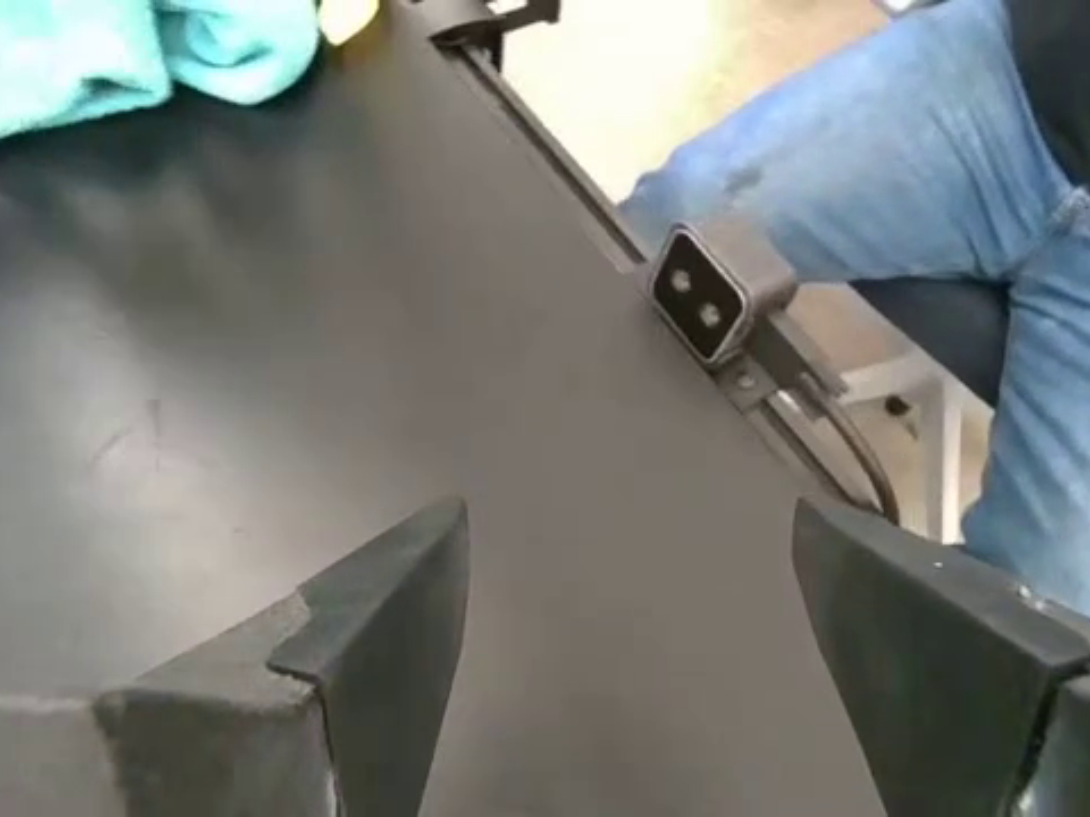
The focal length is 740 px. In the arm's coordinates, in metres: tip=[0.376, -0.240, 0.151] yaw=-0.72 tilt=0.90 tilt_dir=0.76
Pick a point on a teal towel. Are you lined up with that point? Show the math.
Teal towel: at (7, 66)
Going straight down, the gripper lands at: (554, 710)
Error right in the picture ≈ -0.226 m
Error up in the picture ≈ 0.234 m
Picture right, in the arm's axes = (cos(yaw), sin(yaw)) = (cos(-0.72), sin(-0.72)) = (0.752, -0.659)
Picture up, in the arm's axes = (-sin(yaw), cos(yaw)) = (0.659, 0.752)
Move = error right × picture right + error up × picture up = -0.226 × (0.752, -0.659) + 0.234 × (0.659, 0.752) = (-0.016, 0.325) m
Goal = tip + move = (0.376, -0.240) + (-0.016, 0.325) = (0.360, 0.085) m
Distance to move = √((-0.016)² + 0.325²) = 0.325 m
Lined up (within 0.02 m)? 0.325 ≥ 0.02, so no
